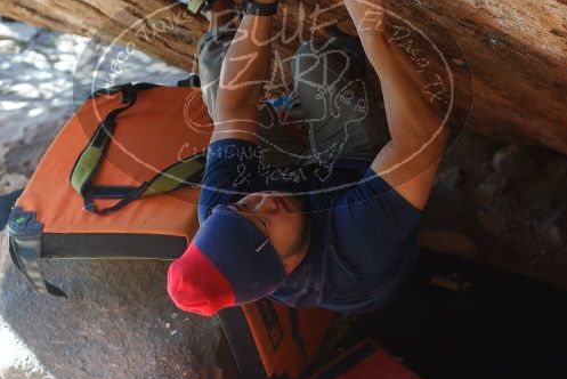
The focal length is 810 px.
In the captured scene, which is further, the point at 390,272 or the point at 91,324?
the point at 91,324

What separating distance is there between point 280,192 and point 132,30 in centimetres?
171

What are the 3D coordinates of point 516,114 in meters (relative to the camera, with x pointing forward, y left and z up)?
(3.11, -0.89, 0.28)

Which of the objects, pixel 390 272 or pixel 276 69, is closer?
pixel 390 272

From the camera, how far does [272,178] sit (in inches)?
88.4

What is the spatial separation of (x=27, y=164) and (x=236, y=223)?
2614 millimetres

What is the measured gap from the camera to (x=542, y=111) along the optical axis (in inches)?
113

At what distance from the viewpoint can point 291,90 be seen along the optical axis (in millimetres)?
2789

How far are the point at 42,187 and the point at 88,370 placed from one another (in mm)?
659

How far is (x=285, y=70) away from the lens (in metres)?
3.15

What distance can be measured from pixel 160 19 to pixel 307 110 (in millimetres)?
1135

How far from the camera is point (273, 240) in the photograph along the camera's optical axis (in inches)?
77.7

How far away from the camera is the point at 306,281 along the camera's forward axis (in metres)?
2.15

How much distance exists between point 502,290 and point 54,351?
168cm

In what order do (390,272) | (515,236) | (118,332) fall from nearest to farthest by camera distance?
(390,272), (118,332), (515,236)

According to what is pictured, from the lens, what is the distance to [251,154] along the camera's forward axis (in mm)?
2194

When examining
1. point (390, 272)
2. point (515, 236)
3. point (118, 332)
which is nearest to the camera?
point (390, 272)

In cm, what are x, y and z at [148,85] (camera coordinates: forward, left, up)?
(295, 49, 38)

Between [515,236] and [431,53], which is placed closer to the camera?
[431,53]

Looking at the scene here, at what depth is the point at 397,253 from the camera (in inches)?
84.3

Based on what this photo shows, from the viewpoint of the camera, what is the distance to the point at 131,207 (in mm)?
2584

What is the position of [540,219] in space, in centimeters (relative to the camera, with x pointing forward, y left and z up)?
(338, -107, -13)

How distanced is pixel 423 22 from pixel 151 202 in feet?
3.29
